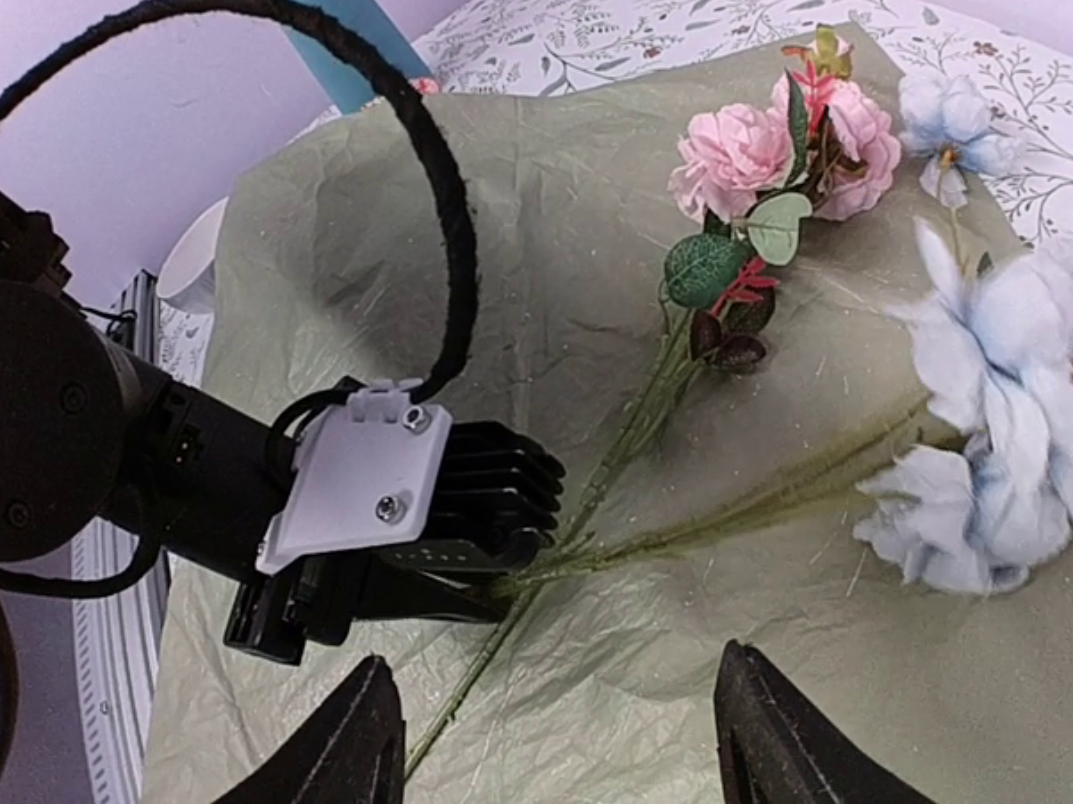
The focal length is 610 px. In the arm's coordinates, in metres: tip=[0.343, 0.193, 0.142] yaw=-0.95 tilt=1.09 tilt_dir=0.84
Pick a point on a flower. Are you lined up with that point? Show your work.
Flower: pixel (737, 152)
Spot straight below the gripper: (696, 705)
Offset right in the picture ≈ 0.060 m
Offset up in the picture ≈ 0.208 m
Picture right, in the arm's axes = (cos(yaw), sin(yaw)) = (cos(-0.95), sin(-0.95)) = (0.582, -0.813)
Picture up, in the arm's axes = (-sin(yaw), cos(yaw)) = (0.813, 0.582)
Move = offset right × picture right + offset up × picture up = 0.060 × (0.582, -0.813) + 0.208 × (0.813, 0.582) = (0.204, 0.072) m
Target = tip + move = (0.343, 0.193) + (0.204, 0.072) = (0.547, 0.265) m
Distance to move = √(0.204² + 0.072²) = 0.216 m
Lined up (within 0.02 m)? 0.216 ≥ 0.02, so no
